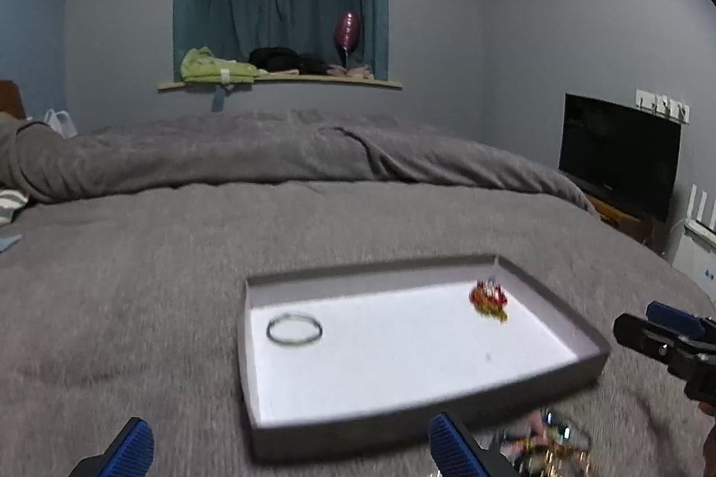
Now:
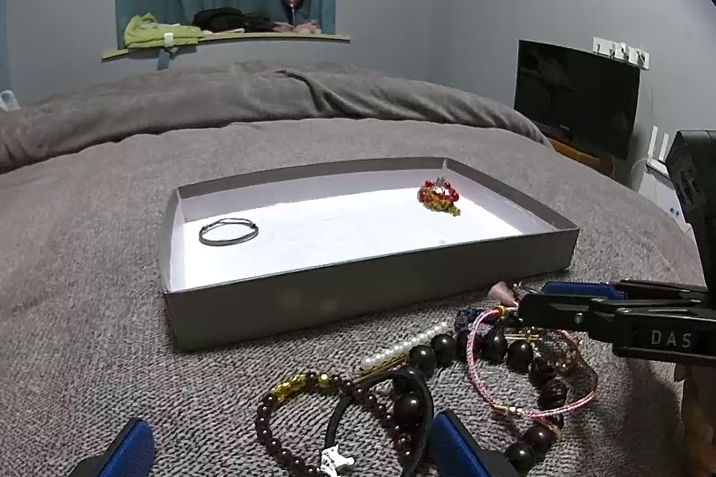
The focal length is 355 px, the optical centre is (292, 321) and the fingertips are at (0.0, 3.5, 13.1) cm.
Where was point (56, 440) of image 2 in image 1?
out of view
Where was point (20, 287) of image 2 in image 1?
[89, 356]
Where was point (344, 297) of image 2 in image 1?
[400, 430]
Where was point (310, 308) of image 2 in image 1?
[373, 439]
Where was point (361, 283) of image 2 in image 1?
[420, 421]
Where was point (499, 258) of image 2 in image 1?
[539, 389]
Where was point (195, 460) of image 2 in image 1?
out of view
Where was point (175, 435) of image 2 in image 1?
out of view
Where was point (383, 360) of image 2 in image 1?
out of view
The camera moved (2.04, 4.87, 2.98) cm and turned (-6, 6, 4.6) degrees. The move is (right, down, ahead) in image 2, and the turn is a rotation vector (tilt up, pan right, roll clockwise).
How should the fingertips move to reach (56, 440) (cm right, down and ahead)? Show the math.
In image 1: out of view, so can't triangulate
Estimated depth ≈ 11.4 cm
Right of the camera ≈ -9.5 cm
Down from the camera ≈ 4.8 cm
From the fingertips = (right, down, depth) − fingertips = (-9.5, 4.8, 11.4) − (0.0, 3.5, 13.1) = (-9.5, 1.3, -1.7) cm
Would the fingertips close on that exact spot? no
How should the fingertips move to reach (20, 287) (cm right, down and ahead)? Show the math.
In image 1: (89, 356)
Lens distortion: too large to triangulate
Estimated depth ≈ 23.6 cm
Right of the camera ≈ -23.2 cm
Down from the camera ≈ -2.9 cm
From the fingertips = (right, down, depth) − fingertips = (-23.2, -2.9, 23.6) − (0.0, 3.5, 13.1) = (-23.2, -6.4, 10.5) cm
Would the fingertips close on that exact spot? no
